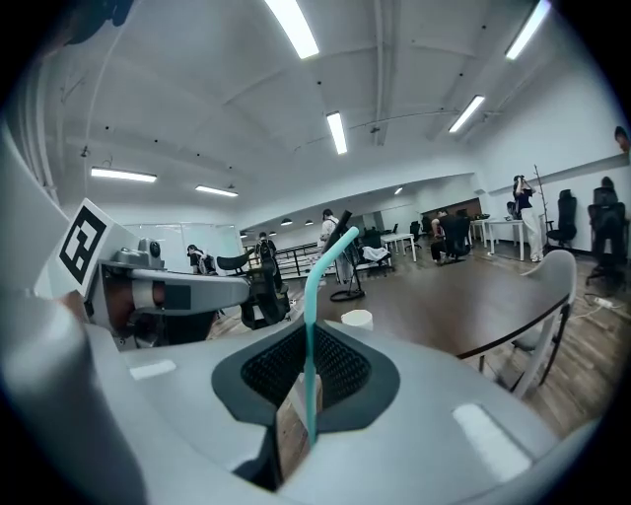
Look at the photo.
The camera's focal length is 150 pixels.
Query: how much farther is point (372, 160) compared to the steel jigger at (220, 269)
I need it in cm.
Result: not in this picture
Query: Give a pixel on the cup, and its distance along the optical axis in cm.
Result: (356, 319), 47 cm
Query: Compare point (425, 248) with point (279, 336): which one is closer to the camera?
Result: point (279, 336)
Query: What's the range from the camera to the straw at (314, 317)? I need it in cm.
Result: 10
